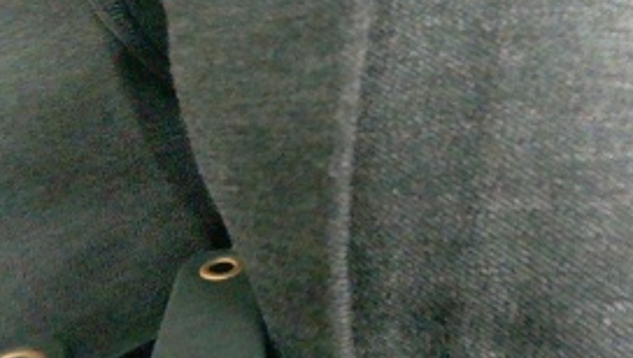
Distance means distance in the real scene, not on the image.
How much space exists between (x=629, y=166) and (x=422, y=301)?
0.029 m

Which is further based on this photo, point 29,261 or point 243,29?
point 29,261

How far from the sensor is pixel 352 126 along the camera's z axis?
0.199ft

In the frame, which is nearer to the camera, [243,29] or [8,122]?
[243,29]

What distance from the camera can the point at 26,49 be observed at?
0.382ft

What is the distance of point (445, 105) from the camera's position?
0.193ft

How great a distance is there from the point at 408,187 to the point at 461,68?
16 mm

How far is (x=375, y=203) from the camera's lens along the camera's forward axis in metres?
0.062

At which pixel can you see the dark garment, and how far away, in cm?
(434, 182), 6.0 cm

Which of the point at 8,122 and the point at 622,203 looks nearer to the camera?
the point at 622,203

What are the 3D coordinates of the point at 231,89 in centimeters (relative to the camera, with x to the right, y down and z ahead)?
(-1.1, -1.2, 6.8)

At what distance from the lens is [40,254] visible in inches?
4.21

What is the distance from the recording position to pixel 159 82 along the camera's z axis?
0.111 m

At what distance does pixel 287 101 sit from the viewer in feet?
0.208

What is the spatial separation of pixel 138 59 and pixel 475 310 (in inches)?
3.41

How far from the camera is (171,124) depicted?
0.358 ft

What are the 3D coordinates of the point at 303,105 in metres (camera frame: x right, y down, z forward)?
(-0.001, -0.009, 0.062)

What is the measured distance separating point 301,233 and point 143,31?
0.066m
